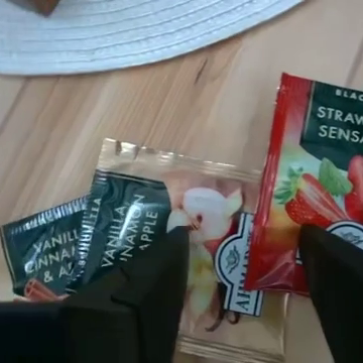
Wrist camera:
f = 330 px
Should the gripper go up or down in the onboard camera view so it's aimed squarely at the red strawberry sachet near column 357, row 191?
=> up
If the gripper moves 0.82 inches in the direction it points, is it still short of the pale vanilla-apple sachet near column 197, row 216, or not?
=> no
